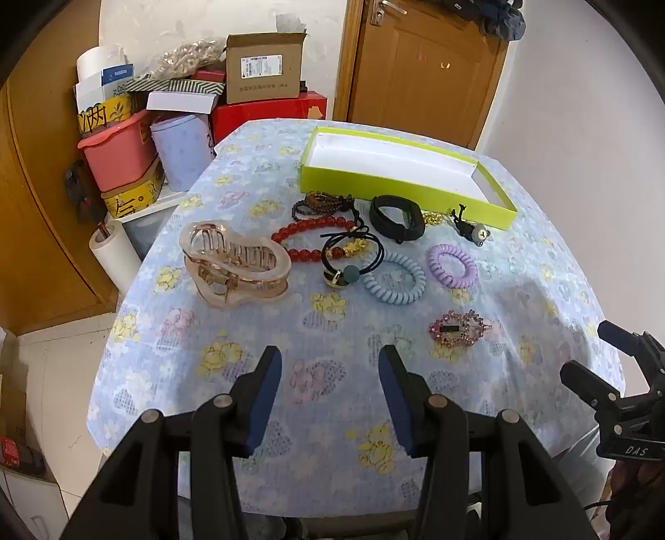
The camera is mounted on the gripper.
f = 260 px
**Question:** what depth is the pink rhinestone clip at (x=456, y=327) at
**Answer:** Estimated at 17 cm.

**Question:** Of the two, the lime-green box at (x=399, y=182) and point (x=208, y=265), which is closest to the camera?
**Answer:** Going with point (x=208, y=265).

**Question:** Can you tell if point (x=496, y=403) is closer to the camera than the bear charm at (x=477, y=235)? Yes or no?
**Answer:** Yes.

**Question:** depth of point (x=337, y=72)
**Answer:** The camera is 76 cm from point (x=337, y=72).

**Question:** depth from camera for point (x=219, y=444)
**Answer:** I'd estimate 6 cm.

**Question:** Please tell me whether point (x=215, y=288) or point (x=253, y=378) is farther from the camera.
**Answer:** Point (x=215, y=288) is further.

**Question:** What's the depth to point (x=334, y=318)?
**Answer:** That's 18 cm.

